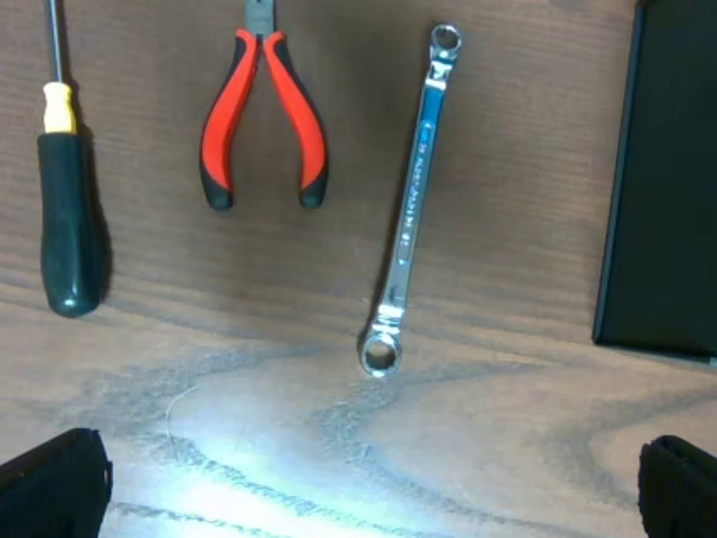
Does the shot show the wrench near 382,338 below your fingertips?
No.
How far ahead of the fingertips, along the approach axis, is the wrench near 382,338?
To be level with the wrench near 382,338, the gripper must still advance 5.3 inches.
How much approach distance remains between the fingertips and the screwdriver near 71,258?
Measured along the approach axis, the fingertips are short of the screwdriver near 71,258 by 5.0 inches.
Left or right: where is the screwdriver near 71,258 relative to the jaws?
To center on the screwdriver near 71,258, the arm must translate left.
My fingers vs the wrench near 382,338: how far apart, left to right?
The lateral offset of the wrench near 382,338 from the gripper fingertips is 0.1 inches right.
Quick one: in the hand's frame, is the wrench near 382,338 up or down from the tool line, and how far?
The TCP, moving up or down in the tool frame to center on the wrench near 382,338, needs to go 2.5 inches down.
